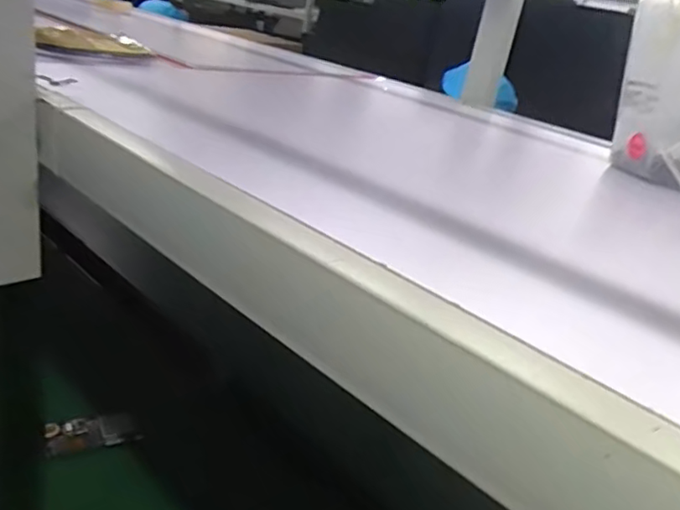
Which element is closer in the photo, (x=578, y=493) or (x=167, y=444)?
(x=578, y=493)

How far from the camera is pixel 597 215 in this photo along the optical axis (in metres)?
0.630

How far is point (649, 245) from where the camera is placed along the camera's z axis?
0.555 meters

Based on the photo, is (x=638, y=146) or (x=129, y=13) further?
(x=129, y=13)

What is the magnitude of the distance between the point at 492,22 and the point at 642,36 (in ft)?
1.057

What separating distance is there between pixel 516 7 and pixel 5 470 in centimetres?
91.6

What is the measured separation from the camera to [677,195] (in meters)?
0.539

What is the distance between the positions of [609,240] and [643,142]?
10.2 centimetres

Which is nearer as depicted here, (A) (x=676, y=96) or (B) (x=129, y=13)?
(A) (x=676, y=96)

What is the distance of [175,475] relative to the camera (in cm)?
78.4

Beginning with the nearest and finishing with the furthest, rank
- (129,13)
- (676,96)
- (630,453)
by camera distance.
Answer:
(630,453)
(676,96)
(129,13)

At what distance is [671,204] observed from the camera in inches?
21.32

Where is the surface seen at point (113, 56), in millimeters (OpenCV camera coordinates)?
(-257, -225, 676)

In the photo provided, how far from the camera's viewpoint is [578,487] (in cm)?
19.1

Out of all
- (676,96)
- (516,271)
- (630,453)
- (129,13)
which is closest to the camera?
(630,453)

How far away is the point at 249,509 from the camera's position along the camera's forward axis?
0.762 metres

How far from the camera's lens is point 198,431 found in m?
0.827

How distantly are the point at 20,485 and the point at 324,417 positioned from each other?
0.379 m

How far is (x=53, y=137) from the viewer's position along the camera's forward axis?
0.437 m

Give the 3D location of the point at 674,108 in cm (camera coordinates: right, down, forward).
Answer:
(31.5, -13.8, 56.1)

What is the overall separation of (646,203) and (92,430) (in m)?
0.715

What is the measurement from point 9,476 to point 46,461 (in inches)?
1.62

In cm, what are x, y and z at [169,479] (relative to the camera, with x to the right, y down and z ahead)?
(-22.3, 29.3, 77.9)
